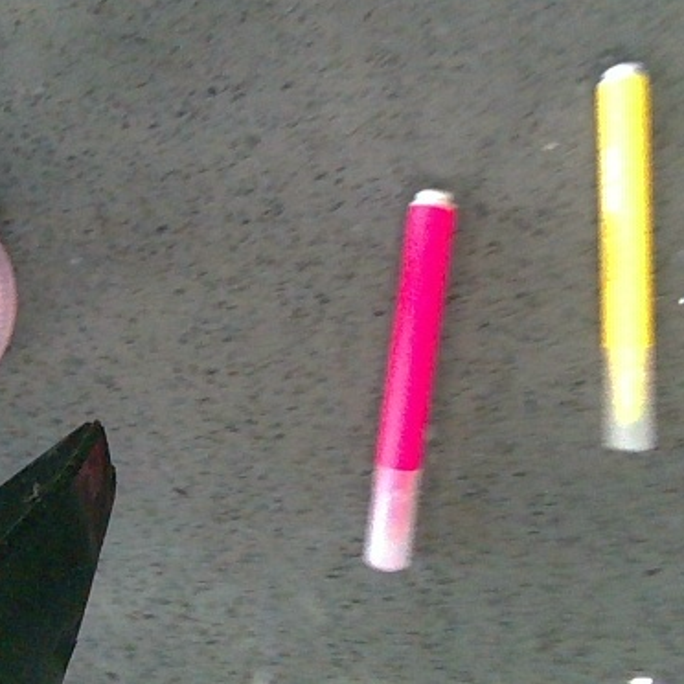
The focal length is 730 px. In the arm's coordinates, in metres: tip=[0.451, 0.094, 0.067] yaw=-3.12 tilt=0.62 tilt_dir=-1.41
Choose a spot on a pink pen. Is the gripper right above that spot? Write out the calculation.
Pink pen: pixel (429, 227)
Spot straight below the gripper: (404, 386)
Error right in the image ≈ 0.008 m
Error up in the image ≈ 0.055 m
Image right, in the arm's axes = (cos(yaw), sin(yaw)) = (cos(-3.12), sin(-3.12)) = (-1.000, -0.022)
Image up, in the arm's axes = (-sin(yaw), cos(yaw)) = (0.022, -1.000)
Move = error right × image right + error up × image up = 0.008 × (-1.000, -0.022) + 0.055 × (0.022, -1.000) = (-0.007, -0.055) m
New position = tip + move = (0.451, 0.094) + (-0.007, -0.055) = (0.444, 0.039) m
Distance to move = √((-0.007)² + (-0.055)²) = 0.055 m
Lined up (within 0.02 m)? 0.055 ≥ 0.02, so no
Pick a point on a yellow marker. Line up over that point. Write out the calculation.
Yellow marker: pixel (622, 94)
Spot straight below the gripper: (404, 386)
Error right in the image ≈ 0.073 m
Error up in the image ≈ 0.100 m
Image right, in the arm's axes = (cos(yaw), sin(yaw)) = (cos(-3.12), sin(-3.12)) = (-1.000, -0.022)
Image up, in the arm's axes = (-sin(yaw), cos(yaw)) = (0.022, -1.000)
Move = error right × image right + error up × image up = 0.073 × (-1.000, -0.022) + 0.100 × (0.022, -1.000) = (-0.071, -0.102) m
New position = tip + move = (0.451, 0.094) + (-0.071, -0.102) = (0.380, -0.008) m
Distance to move = √((-0.071)² + (-0.102)²) = 0.124 m
Lined up to begin with (within 0.02 m)? 0.124 ≥ 0.02, so no
